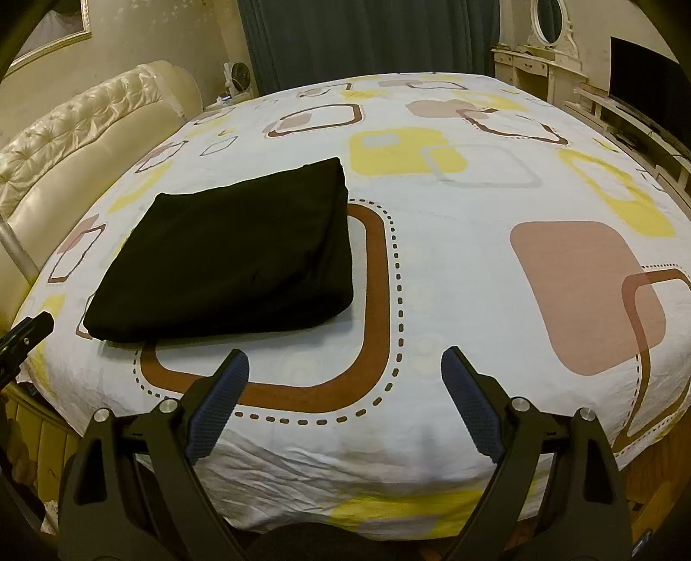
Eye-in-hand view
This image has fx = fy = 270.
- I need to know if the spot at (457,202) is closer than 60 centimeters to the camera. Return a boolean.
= true
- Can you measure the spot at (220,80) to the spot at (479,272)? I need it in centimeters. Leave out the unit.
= 292.6
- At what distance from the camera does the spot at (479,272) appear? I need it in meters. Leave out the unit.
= 0.204
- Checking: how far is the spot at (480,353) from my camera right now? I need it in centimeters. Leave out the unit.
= 15.9
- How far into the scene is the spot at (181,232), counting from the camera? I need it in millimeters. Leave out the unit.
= 240
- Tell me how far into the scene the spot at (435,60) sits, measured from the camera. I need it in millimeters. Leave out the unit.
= 1979
